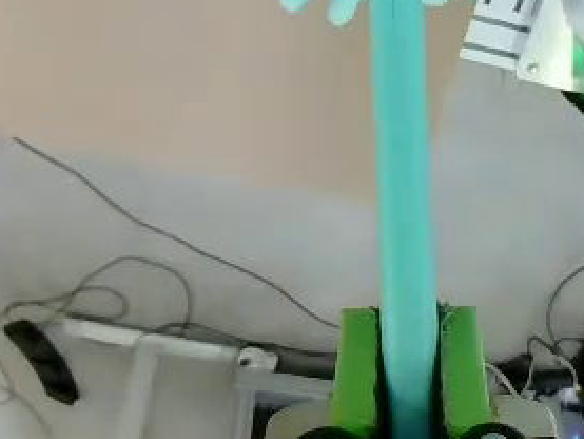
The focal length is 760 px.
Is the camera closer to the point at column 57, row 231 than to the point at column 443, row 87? no
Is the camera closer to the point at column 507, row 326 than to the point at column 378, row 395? no
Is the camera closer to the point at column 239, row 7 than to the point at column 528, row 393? yes
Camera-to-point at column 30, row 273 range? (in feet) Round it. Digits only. 6
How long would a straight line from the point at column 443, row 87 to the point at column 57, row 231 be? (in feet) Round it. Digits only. 5
